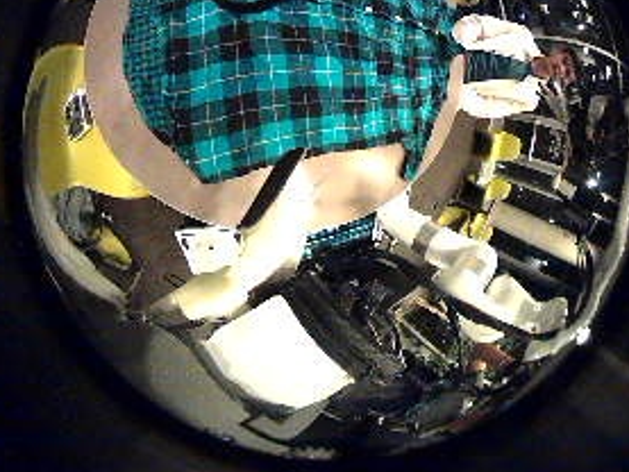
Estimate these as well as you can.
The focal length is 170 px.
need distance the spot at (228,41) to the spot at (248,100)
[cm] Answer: 7.7 centimetres.
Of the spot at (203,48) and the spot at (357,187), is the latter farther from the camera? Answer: Yes.
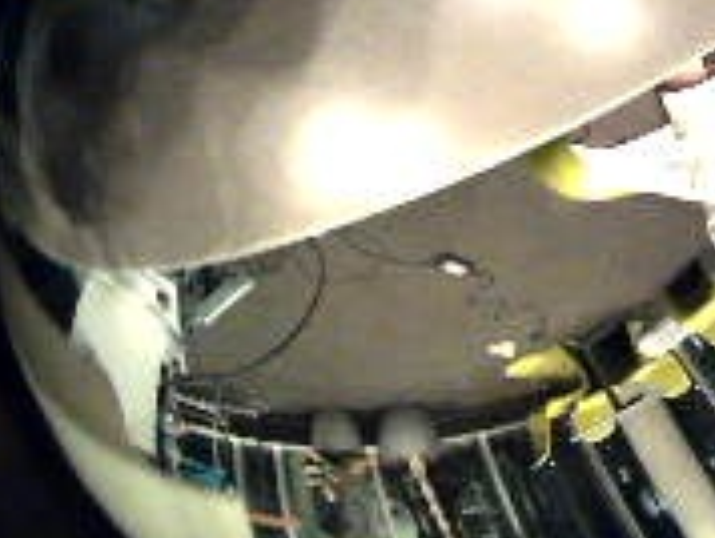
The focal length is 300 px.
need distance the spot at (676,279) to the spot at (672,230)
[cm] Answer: 85.4 centimetres.
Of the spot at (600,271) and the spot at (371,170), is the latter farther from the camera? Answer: No.
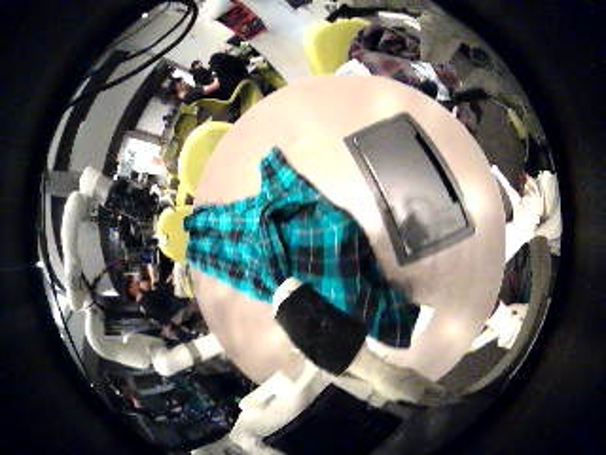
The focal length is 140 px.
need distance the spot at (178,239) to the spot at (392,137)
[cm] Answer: 127.0 centimetres.
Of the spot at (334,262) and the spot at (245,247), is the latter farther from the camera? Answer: Yes.
